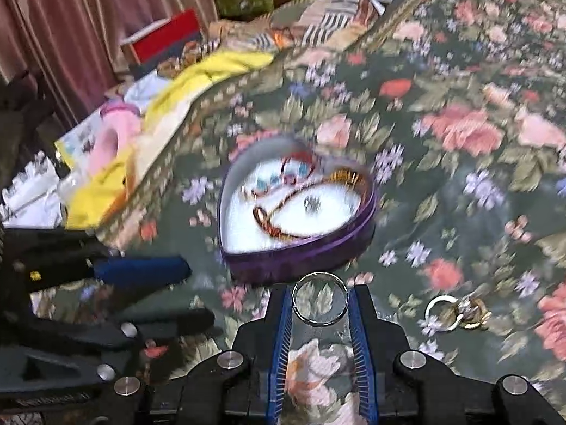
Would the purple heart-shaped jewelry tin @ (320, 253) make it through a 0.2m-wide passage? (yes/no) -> yes
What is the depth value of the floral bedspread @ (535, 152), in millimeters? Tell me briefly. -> The floral bedspread @ (535, 152) lies at roughly 210mm from the camera.
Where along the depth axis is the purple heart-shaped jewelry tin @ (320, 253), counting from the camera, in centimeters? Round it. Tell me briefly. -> The purple heart-shaped jewelry tin @ (320, 253) appears at a camera distance of 19cm.
